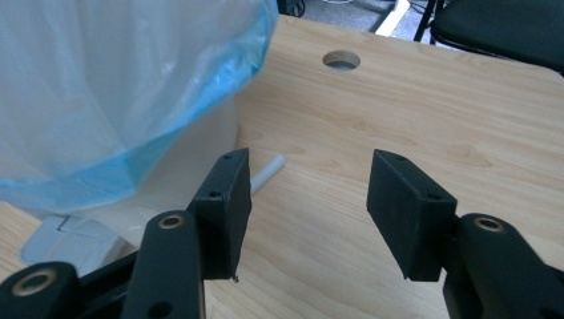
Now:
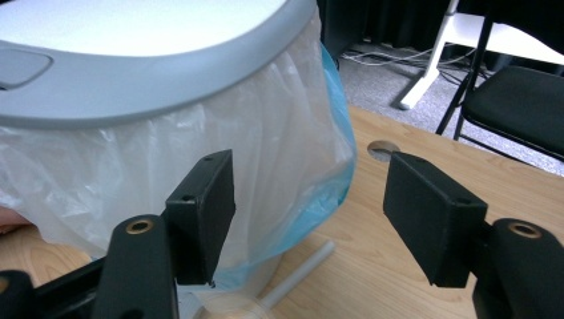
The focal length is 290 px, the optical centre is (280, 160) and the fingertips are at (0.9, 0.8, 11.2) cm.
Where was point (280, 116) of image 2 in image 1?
out of view
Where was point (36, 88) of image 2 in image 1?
out of view
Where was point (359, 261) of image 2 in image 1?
[314, 173]
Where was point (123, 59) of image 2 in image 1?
out of view
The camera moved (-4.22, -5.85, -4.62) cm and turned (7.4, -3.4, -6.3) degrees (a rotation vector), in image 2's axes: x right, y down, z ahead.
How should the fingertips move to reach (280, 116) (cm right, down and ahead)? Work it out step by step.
Match in image 1: out of view, so can't triangulate
Estimated depth ≈ 14.3 cm
Right of the camera = (x - centre x) · depth / focal length = (280 - 280) · 14.3 / 290 = 0.0 cm
Down from the camera = (y - centre y) · depth / focal length = (116 - 160) · 14.3 / 290 = -2.2 cm
Offset = (right, down, depth) - fingertips = (0.0, -2.2, 14.3) - (0.9, 0.8, 11.2) = (-0.9, -3.0, 3.1) cm
Would the fingertips close on that exact spot? no
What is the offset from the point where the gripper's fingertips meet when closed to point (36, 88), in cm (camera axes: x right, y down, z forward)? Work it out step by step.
Match in image 1: out of view, so can't triangulate
Estimated depth ≈ 10.7 cm
Right of the camera = (x - centre x) · depth / focal length = (36 - 280) · 10.7 / 290 = -9.0 cm
Down from the camera = (y - centre y) · depth / focal length = (88 - 160) · 10.7 / 290 = -2.7 cm
Offset = (right, down, depth) - fingertips = (-9.0, -2.7, 10.7) - (0.9, 0.8, 11.2) = (-9.9, -3.5, -0.5) cm
Would the fingertips close on that exact spot? no
